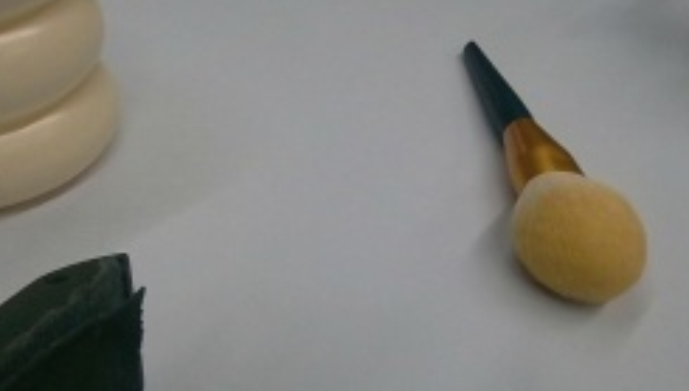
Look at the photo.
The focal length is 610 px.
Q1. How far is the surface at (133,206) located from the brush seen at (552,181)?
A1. 156 millimetres

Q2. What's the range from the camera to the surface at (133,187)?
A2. 245 millimetres

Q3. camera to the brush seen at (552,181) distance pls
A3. 217 millimetres

